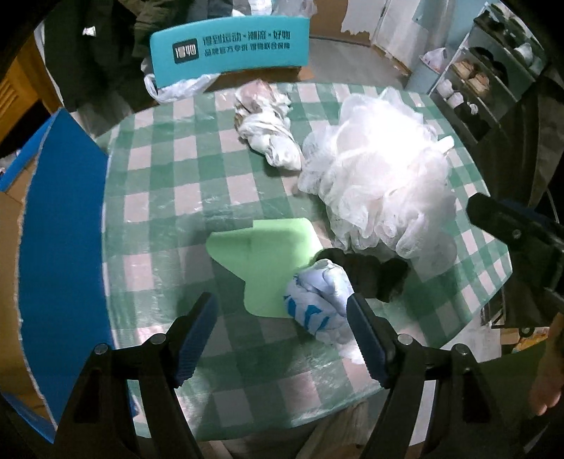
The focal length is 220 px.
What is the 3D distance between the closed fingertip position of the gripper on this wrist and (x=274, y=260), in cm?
7.3

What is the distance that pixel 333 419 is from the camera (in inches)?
10.24

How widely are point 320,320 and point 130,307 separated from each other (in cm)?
17.2

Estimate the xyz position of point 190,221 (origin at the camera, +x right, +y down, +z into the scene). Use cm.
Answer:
(-9.1, -1.6, 20.4)

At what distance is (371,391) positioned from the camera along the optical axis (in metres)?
0.15

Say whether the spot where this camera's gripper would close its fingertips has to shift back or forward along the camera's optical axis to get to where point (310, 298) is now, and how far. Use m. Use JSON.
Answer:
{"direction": "forward", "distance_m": 0.026}

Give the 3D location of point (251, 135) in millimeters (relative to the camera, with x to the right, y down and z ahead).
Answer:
(-32, -113, 218)

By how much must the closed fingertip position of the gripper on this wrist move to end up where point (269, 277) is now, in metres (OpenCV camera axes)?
(-0.011, 0.002, 0.067)

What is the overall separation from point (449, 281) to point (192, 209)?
12.31 inches

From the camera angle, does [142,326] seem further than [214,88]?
No

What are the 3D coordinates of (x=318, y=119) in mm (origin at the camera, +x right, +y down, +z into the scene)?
(52, -165, 265)

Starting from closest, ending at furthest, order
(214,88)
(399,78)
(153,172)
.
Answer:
(153,172) < (214,88) < (399,78)

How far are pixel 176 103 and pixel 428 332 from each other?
0.42 m

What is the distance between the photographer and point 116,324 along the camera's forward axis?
15.2 cm

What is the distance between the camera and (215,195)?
0.714ft

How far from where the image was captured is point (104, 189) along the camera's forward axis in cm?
18.9

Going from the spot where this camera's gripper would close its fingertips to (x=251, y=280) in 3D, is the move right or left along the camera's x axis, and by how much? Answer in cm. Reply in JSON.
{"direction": "left", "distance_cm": 2.7}

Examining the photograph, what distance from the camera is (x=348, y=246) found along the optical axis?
21.2 cm

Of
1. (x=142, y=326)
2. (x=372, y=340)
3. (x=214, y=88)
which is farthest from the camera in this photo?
(x=214, y=88)

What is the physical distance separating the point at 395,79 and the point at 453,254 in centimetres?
146.5

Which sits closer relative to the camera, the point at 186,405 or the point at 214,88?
the point at 186,405

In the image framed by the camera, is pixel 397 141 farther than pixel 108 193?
No

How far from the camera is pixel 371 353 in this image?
0.237ft

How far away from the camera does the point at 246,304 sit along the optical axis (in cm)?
18.9

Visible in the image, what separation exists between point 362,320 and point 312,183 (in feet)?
0.44

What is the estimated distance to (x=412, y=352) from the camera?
6.1 centimetres
